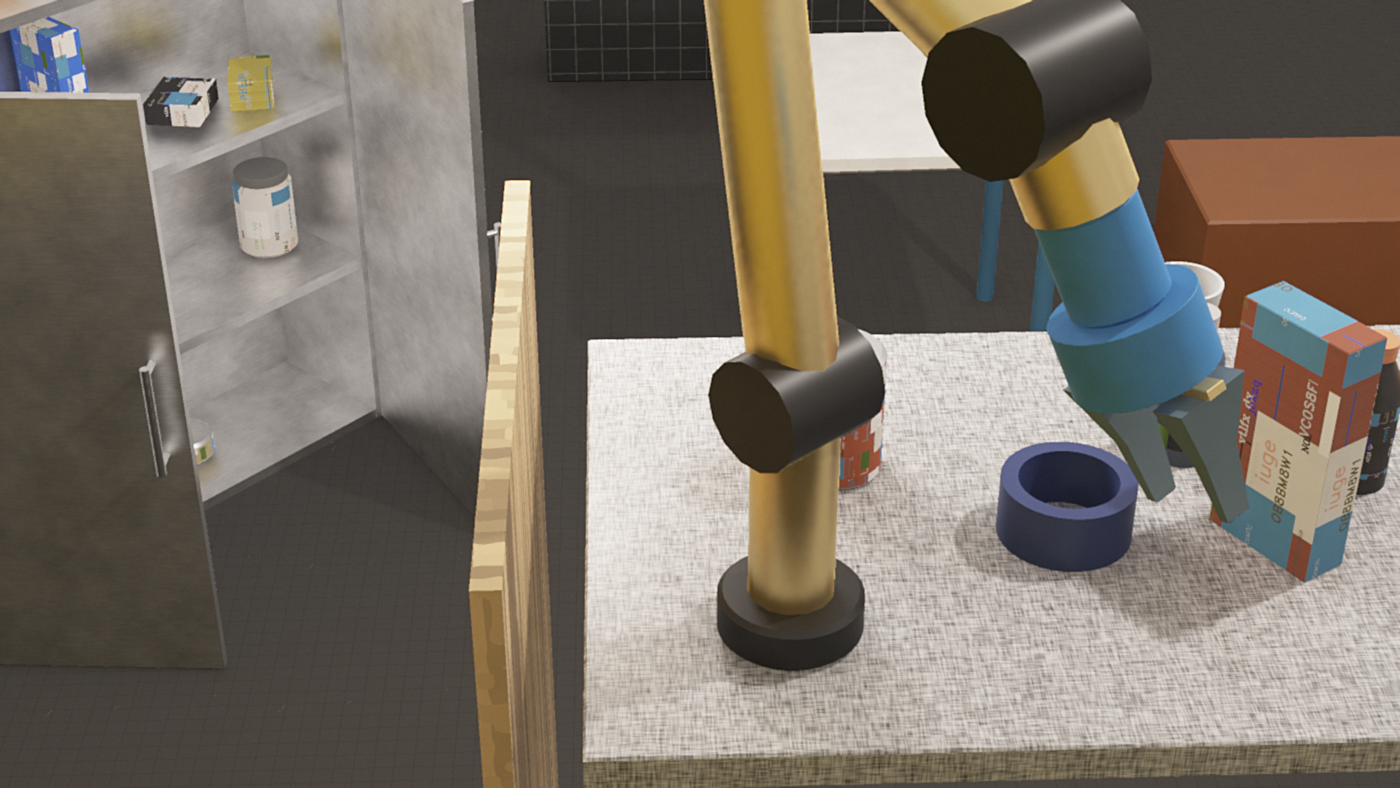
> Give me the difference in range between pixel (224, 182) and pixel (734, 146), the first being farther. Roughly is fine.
Something like 6 ft.
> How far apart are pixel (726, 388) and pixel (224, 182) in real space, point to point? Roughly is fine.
My estimate is 6 ft.
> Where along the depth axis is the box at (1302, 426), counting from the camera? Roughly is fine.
The box at (1302, 426) sits about 5 ft away.
